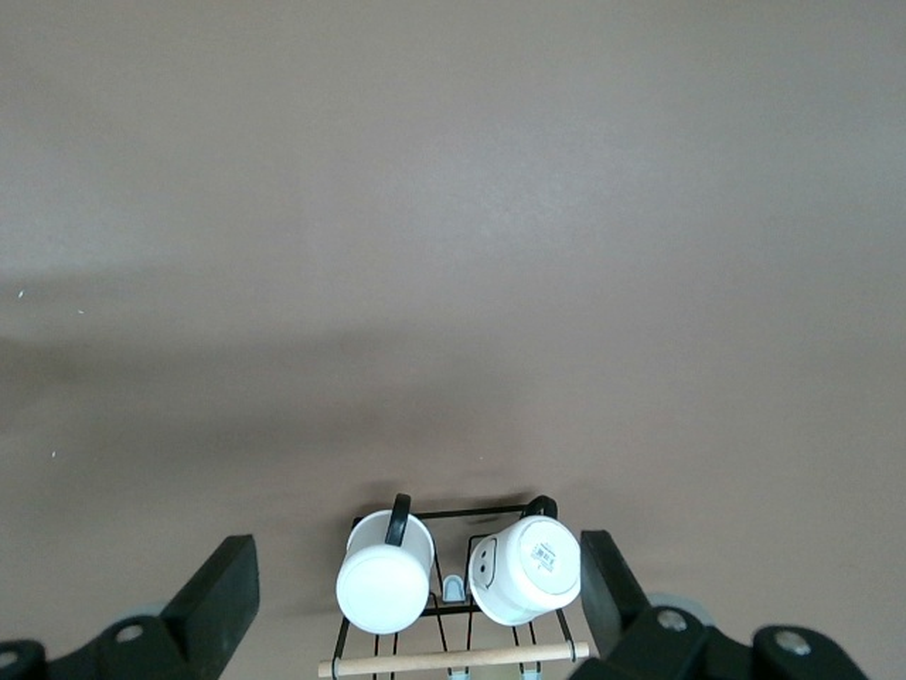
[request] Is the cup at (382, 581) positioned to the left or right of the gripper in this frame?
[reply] Left.
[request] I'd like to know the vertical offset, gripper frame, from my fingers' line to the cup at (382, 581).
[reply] Down by 20.0 cm.
